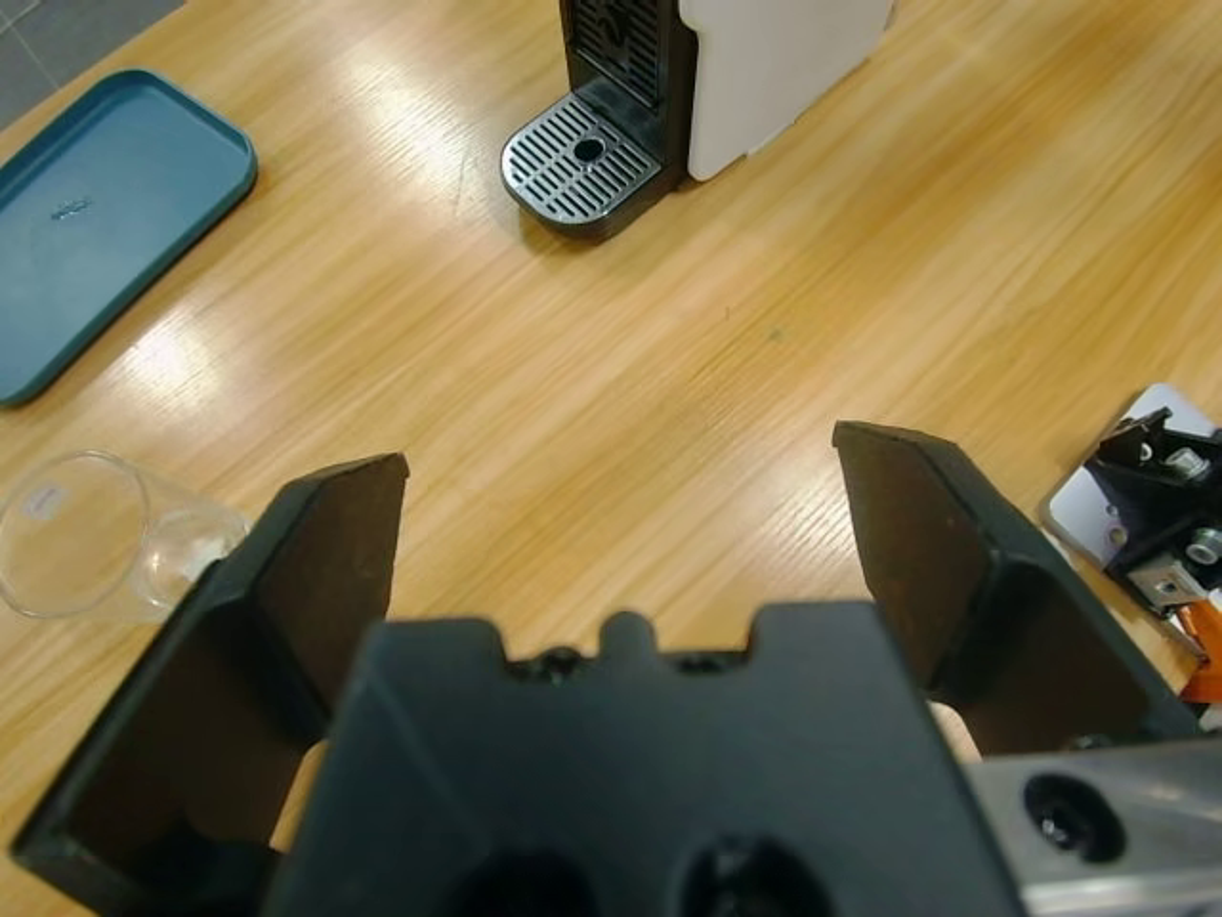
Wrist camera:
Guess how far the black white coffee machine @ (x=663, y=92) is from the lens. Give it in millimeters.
299
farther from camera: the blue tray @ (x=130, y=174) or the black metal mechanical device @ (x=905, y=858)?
blue tray
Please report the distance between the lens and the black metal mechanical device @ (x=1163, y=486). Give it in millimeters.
272
